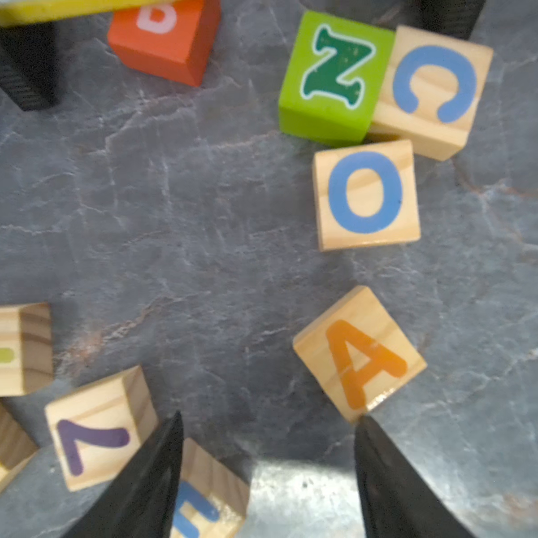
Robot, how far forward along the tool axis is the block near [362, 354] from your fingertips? 0.9 centimetres
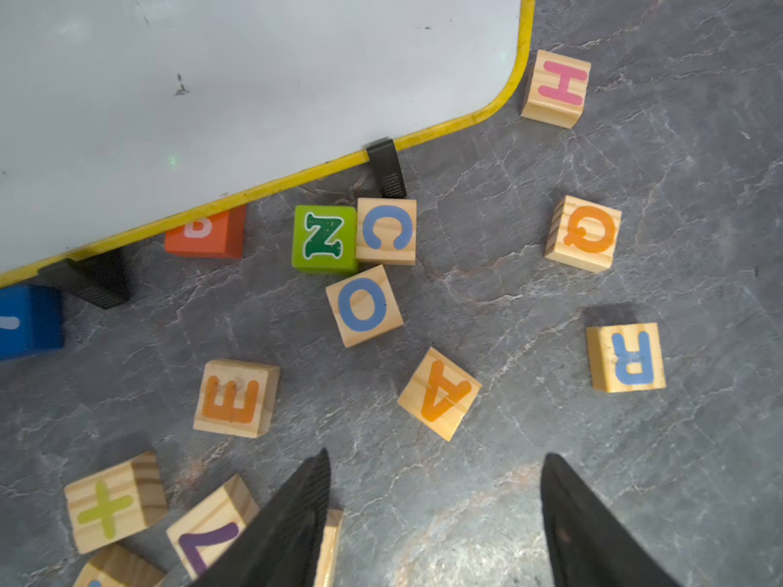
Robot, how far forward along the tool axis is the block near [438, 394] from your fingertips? 5.6 centimetres
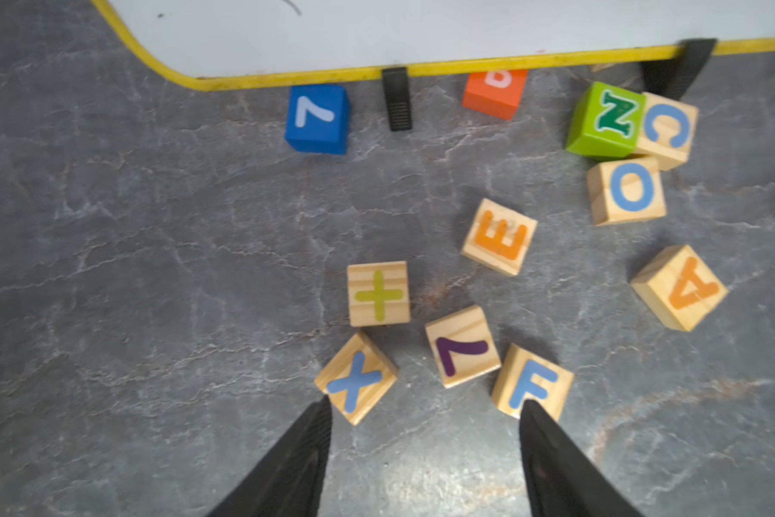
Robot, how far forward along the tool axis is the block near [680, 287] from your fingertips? 6.1 centimetres
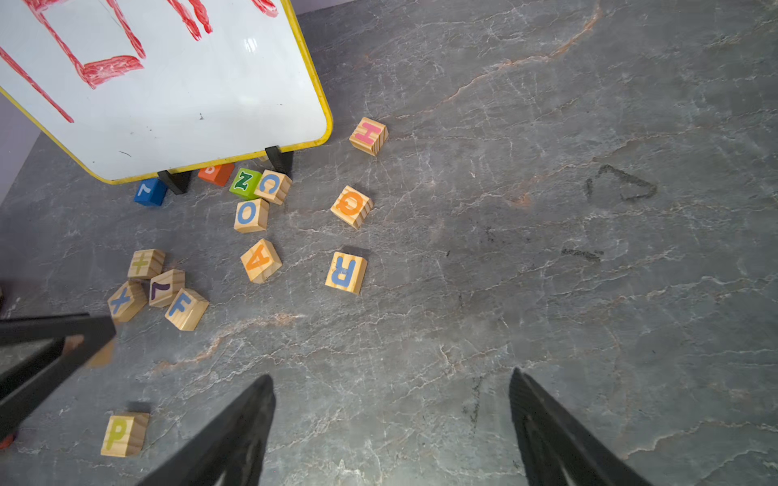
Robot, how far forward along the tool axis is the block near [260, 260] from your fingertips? 16.7 centimetres
